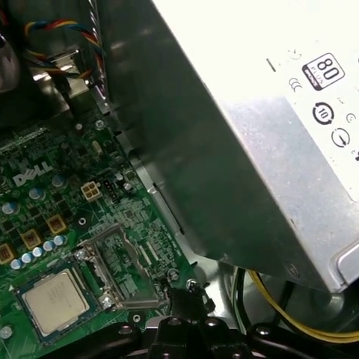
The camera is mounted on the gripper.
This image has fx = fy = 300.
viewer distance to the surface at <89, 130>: 0.215 meters
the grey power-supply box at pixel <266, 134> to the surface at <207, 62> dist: 0.025 meters
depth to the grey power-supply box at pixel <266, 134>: 0.080 meters
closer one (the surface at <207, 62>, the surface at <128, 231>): the surface at <207, 62>
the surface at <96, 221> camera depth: 0.204 meters
